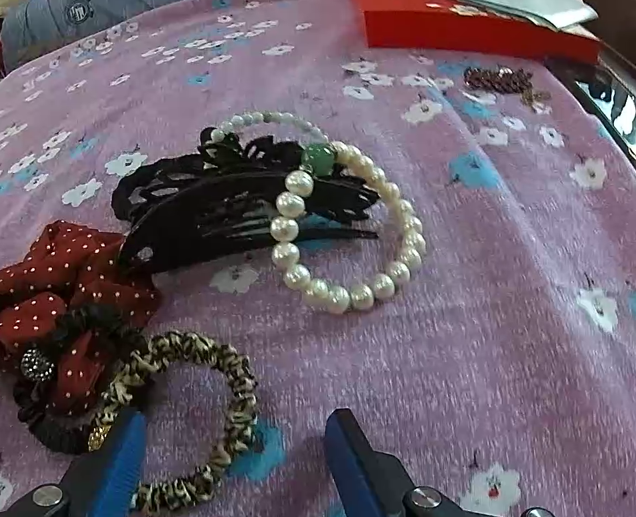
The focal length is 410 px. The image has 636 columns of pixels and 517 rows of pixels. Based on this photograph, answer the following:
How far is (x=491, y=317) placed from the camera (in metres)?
0.147

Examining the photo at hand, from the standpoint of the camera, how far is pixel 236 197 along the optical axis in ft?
0.517

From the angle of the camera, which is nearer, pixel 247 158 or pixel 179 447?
pixel 179 447

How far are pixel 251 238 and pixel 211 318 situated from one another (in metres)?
0.039

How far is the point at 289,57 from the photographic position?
325 millimetres

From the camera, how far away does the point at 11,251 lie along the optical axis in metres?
0.200

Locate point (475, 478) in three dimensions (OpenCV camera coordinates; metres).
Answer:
(0.053, 0.066, 0.109)

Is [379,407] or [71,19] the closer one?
[379,407]

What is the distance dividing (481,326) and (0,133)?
0.478 metres

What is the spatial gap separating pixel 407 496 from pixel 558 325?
0.104 meters

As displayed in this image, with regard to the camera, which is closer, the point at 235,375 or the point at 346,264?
the point at 235,375

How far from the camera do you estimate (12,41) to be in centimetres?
132.9

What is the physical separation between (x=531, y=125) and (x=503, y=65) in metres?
0.098

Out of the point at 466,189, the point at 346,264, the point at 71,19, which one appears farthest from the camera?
the point at 71,19

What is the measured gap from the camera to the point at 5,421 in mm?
126

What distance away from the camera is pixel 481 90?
26.5 cm

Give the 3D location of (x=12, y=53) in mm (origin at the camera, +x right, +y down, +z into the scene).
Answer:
(-1338, -1038, 1352)

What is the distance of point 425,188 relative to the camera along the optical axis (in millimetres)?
196

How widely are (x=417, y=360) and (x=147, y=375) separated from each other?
0.094 metres

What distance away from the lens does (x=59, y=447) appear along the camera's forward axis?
11.5 cm

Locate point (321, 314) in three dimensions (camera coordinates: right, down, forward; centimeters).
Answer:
(0.1, 2.1, 15.4)

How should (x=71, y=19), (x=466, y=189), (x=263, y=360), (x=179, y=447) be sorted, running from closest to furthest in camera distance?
(x=179, y=447) < (x=263, y=360) < (x=466, y=189) < (x=71, y=19)

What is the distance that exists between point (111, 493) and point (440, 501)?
0.072 meters
